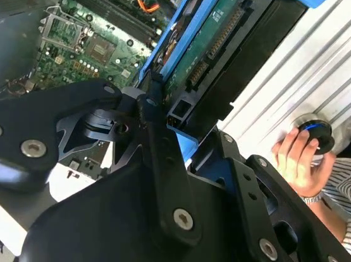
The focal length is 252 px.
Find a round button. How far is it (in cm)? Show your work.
Pixel: (312, 133)
Edge pixels: (304, 115), (331, 149)
Apparent size = √((331 − 304)² + (149 − 115)²) = 43 px
Real size ≈ 7.4 cm
Distance from the camera = focal length × real size / apparent size = 252 × 7.4 / 43 = 43.4 cm
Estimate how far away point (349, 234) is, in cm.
60.9
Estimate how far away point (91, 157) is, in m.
0.40
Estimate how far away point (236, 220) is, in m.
0.08
